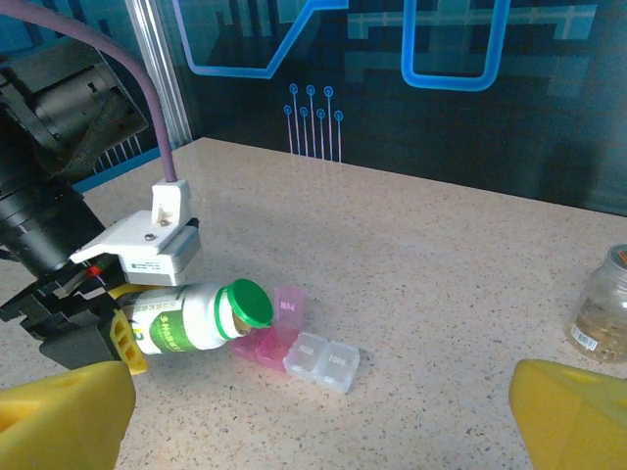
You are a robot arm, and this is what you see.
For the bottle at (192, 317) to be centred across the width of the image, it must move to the right.
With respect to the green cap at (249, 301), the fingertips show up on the right side of the frame.
